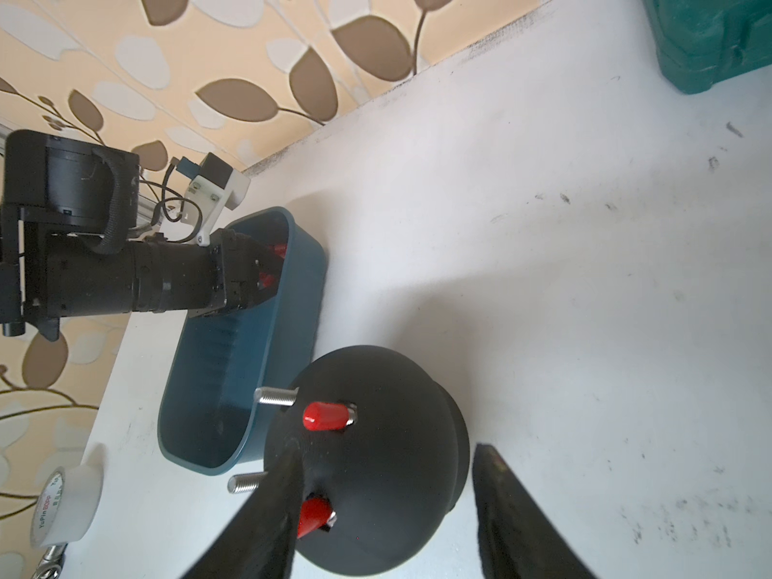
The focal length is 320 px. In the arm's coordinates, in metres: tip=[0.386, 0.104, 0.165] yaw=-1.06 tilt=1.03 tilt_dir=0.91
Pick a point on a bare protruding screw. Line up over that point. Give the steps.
Bare protruding screw: pixel (280, 396)
Where the gripper would land: (513, 460)
Offset right in the picture ≈ -0.091 m
Offset up in the picture ≈ 0.029 m
Picture right, in the arm's axes = (cos(yaw), sin(yaw)) = (cos(-1.06), sin(-1.06)) = (0.489, -0.872)
Picture up, in the arm's axes = (-sin(yaw), cos(yaw)) = (0.872, 0.489)
Move = offset right · picture right + offset up · picture up = -0.091 · (0.489, -0.872) + 0.029 · (0.872, 0.489) = (-0.019, 0.094) m
Target = tip + move = (0.386, 0.104) + (-0.019, 0.094) = (0.367, 0.198) m
Length of the move = √((-0.019)² + 0.094²) = 0.096 m
Lined up before moving (within 0.02 m)? 0.096 ≥ 0.02, so no
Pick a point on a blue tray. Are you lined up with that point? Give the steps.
Blue tray: pixel (241, 351)
Where the gripper would land: (513, 460)
Offset right in the picture ≈ -0.319 m
Offset up in the picture ≈ 0.111 m
Picture right, in the arm's axes = (cos(yaw), sin(yaw)) = (cos(-1.06), sin(-1.06)) = (0.489, -0.872)
Picture up, in the arm's axes = (-sin(yaw), cos(yaw)) = (0.872, 0.489)
Move = offset right · picture right + offset up · picture up = -0.319 · (0.489, -0.872) + 0.111 · (0.872, 0.489) = (-0.059, 0.332) m
Target = tip + move = (0.386, 0.104) + (-0.059, 0.332) = (0.327, 0.436) m
Length of the move = √((-0.059)² + 0.332²) = 0.337 m
Lined up (within 0.02 m)? 0.337 ≥ 0.02, so no
